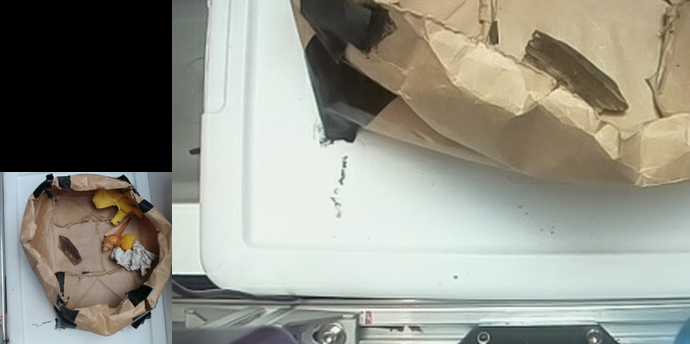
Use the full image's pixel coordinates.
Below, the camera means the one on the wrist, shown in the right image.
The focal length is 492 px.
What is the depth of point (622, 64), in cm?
29.2
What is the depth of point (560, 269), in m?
0.284
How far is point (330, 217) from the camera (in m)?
0.288
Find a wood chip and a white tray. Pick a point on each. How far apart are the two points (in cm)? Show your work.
Wood chip: pixel (574, 69), depth ≈ 27.7 cm
White tray: pixel (539, 223), depth ≈ 28.6 cm
Gap across the image ≈ 9.0 cm
Depth gap = 28.6 − 27.7 = 0.9 cm
Total distance = √(gap across the image² + depth gap²) = √(9.0² + 0.9²) = 9.0 cm
